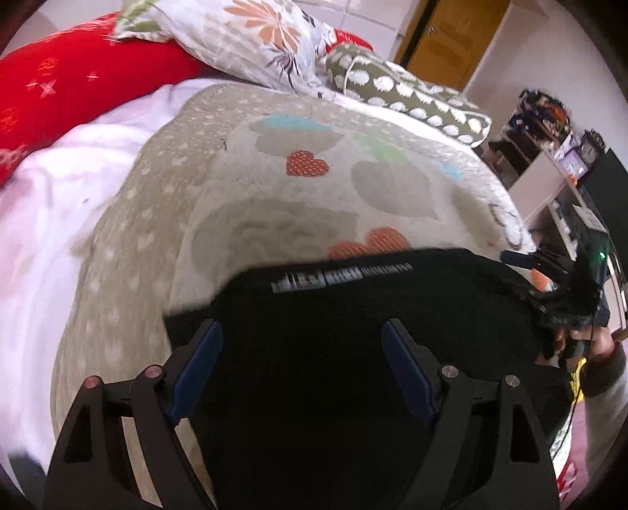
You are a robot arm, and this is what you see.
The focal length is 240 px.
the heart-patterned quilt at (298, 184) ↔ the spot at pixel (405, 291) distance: 5.5 inches
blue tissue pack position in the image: no blue tissue pack visible
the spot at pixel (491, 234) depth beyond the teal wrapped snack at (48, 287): not in view
